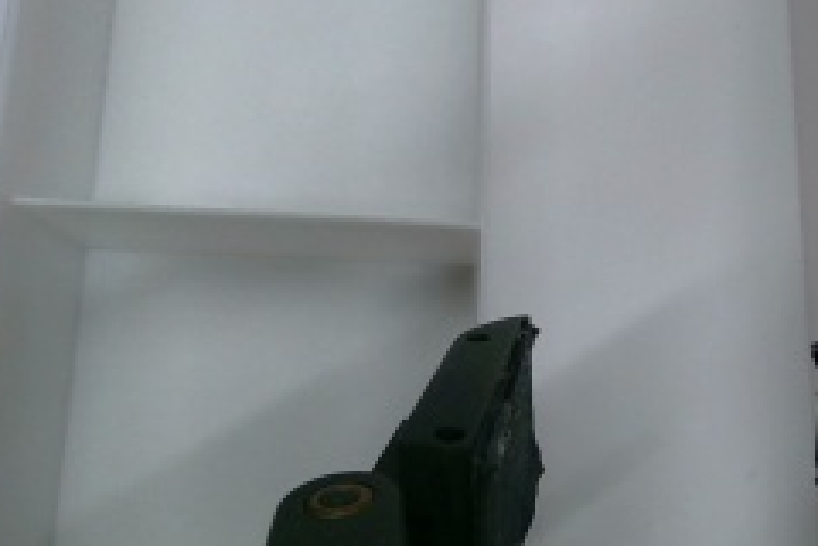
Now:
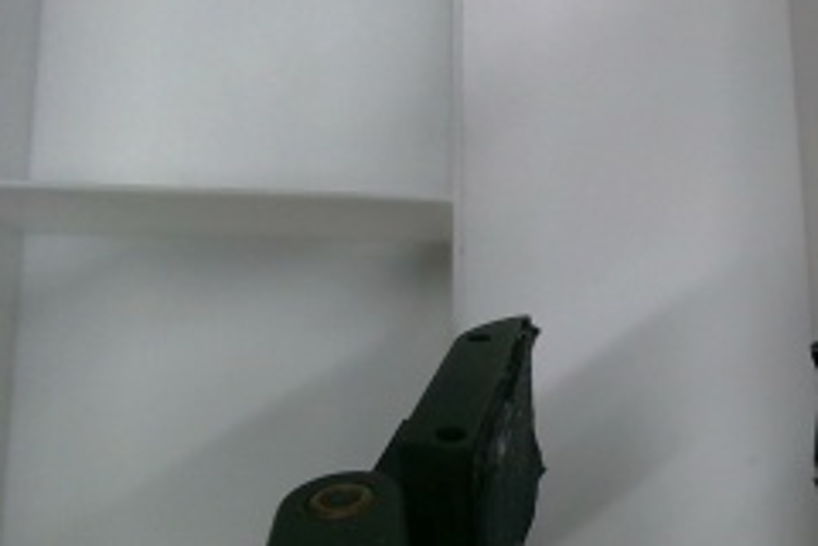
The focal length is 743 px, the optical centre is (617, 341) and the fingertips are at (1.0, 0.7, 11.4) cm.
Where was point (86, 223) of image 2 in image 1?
[144, 241]
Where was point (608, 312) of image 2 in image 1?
[613, 320]
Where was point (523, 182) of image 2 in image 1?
[540, 201]
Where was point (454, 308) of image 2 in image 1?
[472, 319]
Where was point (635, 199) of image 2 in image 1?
[643, 216]
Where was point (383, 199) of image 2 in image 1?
[414, 223]
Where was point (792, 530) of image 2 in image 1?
[788, 536]
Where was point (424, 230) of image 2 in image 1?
[450, 252]
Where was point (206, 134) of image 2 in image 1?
[253, 161]
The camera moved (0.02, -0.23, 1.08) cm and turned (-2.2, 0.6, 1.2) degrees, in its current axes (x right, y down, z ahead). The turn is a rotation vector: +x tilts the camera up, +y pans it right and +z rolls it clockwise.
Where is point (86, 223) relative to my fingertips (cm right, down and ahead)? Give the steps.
In image 1: (144, 241)
Lens distortion: small
Without the rotation = (144, 241) rotated by (2.2, -0.6, -1.2) degrees = (128, 221)
Shift in x = 128 - 86 = 42 px
Pixels from centre = 128 - 617 = -489 px
Depth = (focal length * move right - pixels from centre * move ahead) / shift = (743 * 0.02 - (-489) * 1.08) / 42 = (14.86 - (-528.12)) / 42 = 542.98 / 42 = 12.9 cm
Right of the camera = (x - centre x) * depth / focal length = (86 - 617) * 12.9 / 743 = -9.2 cm
Down from the camera = (y - centre y) * depth / focal length = (223 - 341) * 12.9 / 743 = -2.0 cm
From the fingertips = (right, down, depth) - fingertips = (-9.2, -2.0, 12.9) - (1.0, 0.7, 11.4) = (-10.2, -2.7, 1.5) cm
Is that point where the fingertips would close? no
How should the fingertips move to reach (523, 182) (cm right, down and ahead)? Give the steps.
In image 1: (540, 201)
Lens distortion: small
Without the rotation = (540, 201) rotated by (2.2, -0.6, -1.2) degrees = (528, 173)
Shift in y = 173 - 182 = -9 px, too small to triangulate
Depth by eye ≈ 15.0 cm
Right of the camera = (x - centre x) * depth / focal length = (523 - 617) * 15.0 / 743 = -1.9 cm
Down from the camera = (y - centre y) * depth / focal length = (182 - 341) * 15.0 / 743 = -3.2 cm
From the fingertips = (right, down, depth) - fingertips = (-1.9, -3.2, 15.0) - (1.0, 0.7, 11.4) = (-2.9, -3.9, 3.6) cm
Is that point where the fingertips would close? no
